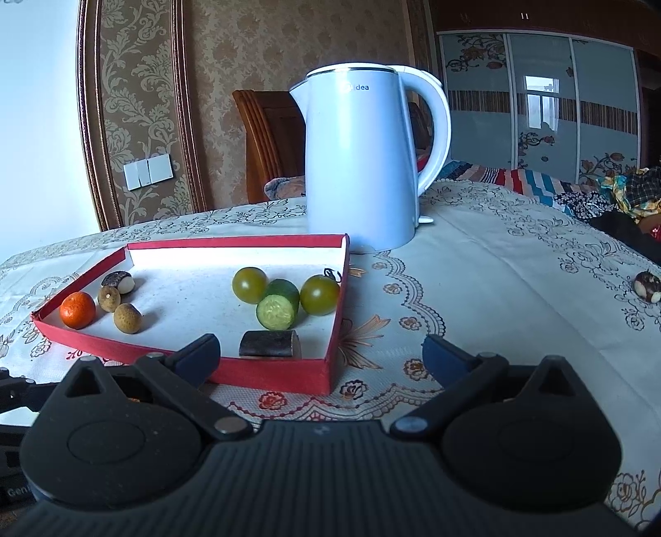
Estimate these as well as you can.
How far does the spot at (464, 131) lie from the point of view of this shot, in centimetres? Somewhere near 305.8 cm.
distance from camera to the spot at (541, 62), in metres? Close to 2.087 m.
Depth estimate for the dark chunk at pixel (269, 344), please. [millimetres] Approximately 182 mm.
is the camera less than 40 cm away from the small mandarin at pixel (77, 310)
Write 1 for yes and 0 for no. 1
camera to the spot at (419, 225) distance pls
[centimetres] Its depth is about 44.3 cm.
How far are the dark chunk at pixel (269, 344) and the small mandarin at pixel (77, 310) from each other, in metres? My estimate is 0.229 m.
